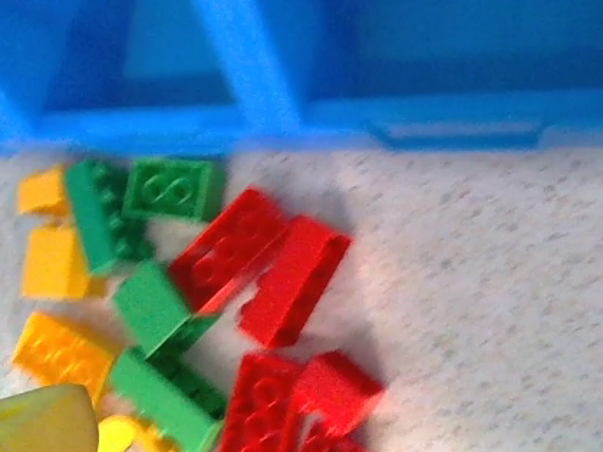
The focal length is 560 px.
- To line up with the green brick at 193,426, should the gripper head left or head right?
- left
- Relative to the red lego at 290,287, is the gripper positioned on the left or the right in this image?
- right
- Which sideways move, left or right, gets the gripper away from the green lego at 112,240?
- right
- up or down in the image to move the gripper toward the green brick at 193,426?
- down
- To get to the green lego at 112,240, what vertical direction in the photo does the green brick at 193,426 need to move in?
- up
